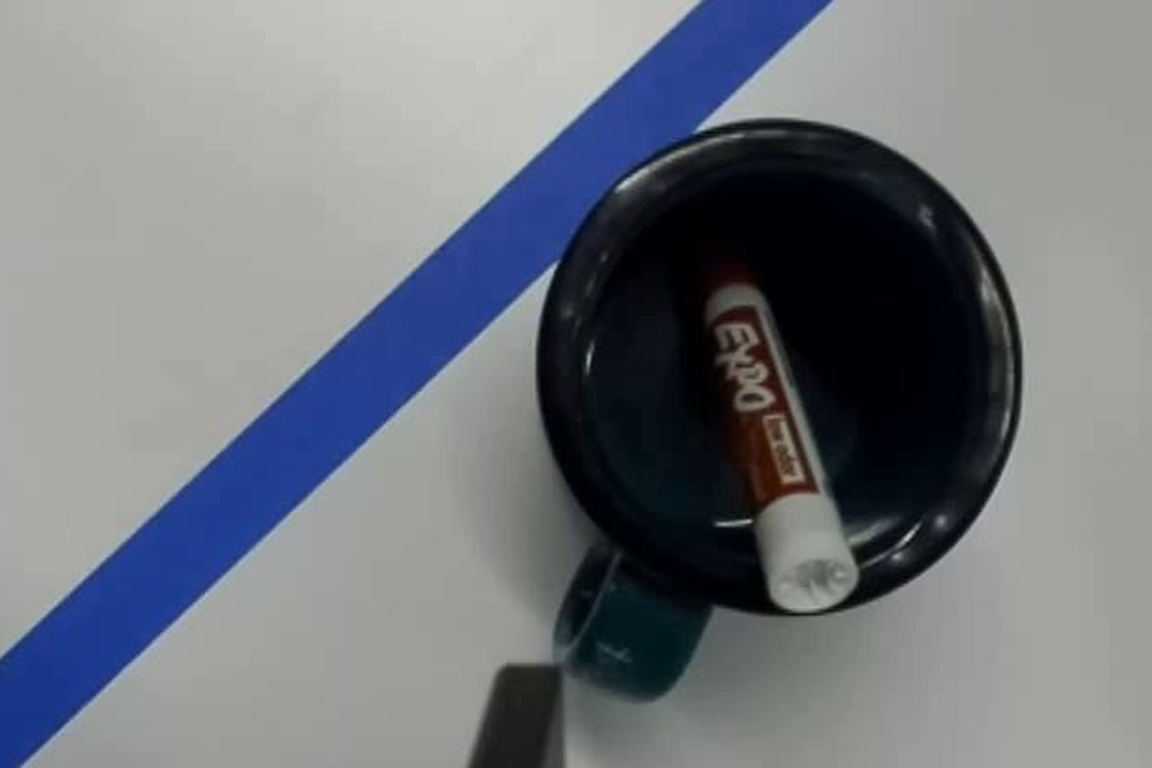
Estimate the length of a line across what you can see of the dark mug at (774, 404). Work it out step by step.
Actual span ≈ 10.2 cm
Opposite edges: (544, 421), (1019, 387)
Span in pixels = √((1019 - 544)² + (421 - 387)²) = 476 px
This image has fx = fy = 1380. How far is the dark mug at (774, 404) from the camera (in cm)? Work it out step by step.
Depth = focal length × actual span / span in pixels = 1380 × 10.2 / 476 = 29.6 cm
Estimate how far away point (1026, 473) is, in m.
0.396
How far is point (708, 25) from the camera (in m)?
0.375
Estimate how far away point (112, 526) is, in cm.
36.7
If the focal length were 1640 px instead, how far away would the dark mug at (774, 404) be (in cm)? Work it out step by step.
Depth = focal length × actual span / span in pixels = 1640 × 10.2 / 476 = 35.1 cm
